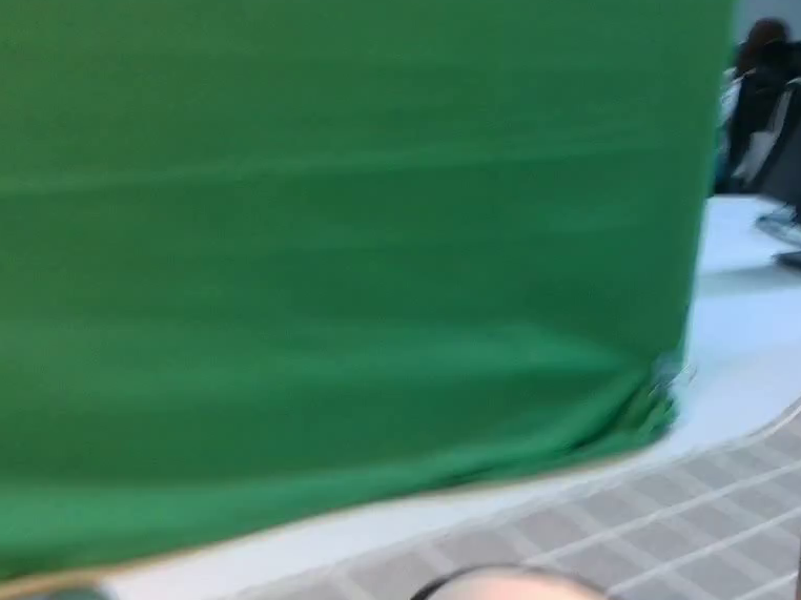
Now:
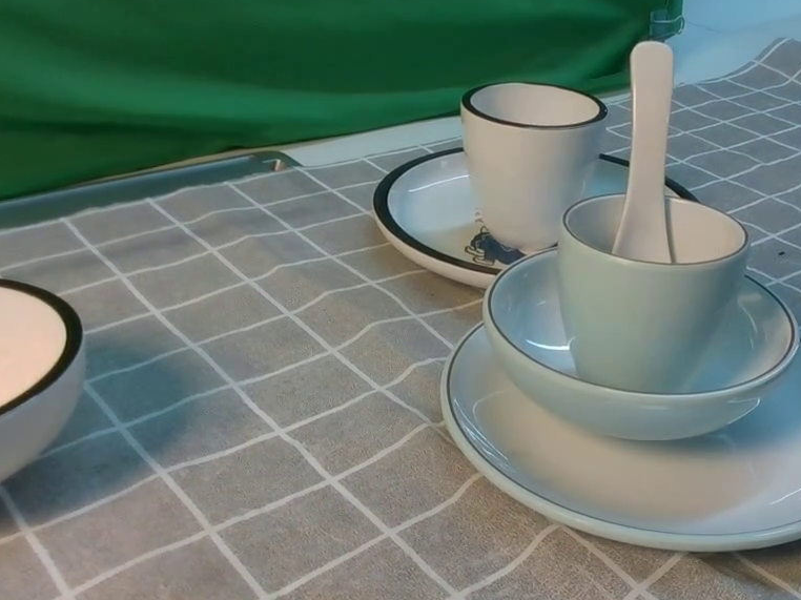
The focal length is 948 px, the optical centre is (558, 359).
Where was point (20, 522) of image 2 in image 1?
out of view
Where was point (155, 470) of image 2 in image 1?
out of view
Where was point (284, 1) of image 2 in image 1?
[137, 363]
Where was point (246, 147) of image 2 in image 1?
[44, 573]
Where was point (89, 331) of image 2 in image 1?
out of view
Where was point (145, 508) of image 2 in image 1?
out of view
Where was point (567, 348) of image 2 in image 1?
out of view
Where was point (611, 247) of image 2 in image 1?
out of view
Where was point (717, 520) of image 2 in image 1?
out of view
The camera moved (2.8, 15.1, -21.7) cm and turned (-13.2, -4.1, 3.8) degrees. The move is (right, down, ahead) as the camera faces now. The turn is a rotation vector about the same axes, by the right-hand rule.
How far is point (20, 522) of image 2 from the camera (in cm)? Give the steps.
Match in image 1: out of view, so can't triangulate
Depth by eye ≈ 33.5 cm
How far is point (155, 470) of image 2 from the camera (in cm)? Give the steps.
Match in image 1: out of view, so can't triangulate
Depth by eye ≈ 36.1 cm
